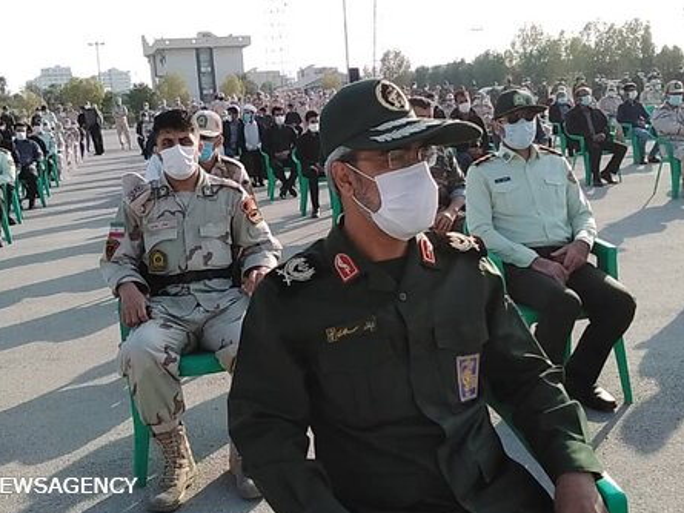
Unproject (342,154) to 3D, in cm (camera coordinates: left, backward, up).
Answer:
(0, -190, 25)

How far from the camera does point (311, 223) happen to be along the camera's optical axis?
10.2 m

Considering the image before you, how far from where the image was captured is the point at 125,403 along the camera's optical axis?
13.9 ft

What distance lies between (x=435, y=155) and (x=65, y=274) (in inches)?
184

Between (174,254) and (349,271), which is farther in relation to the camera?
(174,254)

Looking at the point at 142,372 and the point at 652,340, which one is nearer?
the point at 142,372

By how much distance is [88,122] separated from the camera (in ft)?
88.4

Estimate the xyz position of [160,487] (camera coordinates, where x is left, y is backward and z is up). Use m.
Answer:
(0.75, -3.15, -0.96)

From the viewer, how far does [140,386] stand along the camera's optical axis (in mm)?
3075

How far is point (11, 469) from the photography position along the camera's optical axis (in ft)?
11.6

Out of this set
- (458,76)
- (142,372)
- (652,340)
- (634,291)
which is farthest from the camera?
(458,76)

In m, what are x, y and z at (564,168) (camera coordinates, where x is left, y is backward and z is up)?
(-1.16, -4.02, 0.46)

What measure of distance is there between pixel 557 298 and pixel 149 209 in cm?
192

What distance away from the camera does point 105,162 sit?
82.9ft

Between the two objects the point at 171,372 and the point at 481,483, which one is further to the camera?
the point at 171,372

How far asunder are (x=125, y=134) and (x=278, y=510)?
29.9 meters

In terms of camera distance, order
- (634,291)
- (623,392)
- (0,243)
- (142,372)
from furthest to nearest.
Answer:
(0,243) > (634,291) > (623,392) > (142,372)

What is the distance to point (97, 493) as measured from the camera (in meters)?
3.27

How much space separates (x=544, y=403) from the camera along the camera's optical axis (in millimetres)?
1908

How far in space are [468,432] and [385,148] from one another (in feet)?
2.36

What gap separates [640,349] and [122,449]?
2.95 metres

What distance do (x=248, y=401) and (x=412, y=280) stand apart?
0.50 meters

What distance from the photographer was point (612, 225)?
27.2 ft
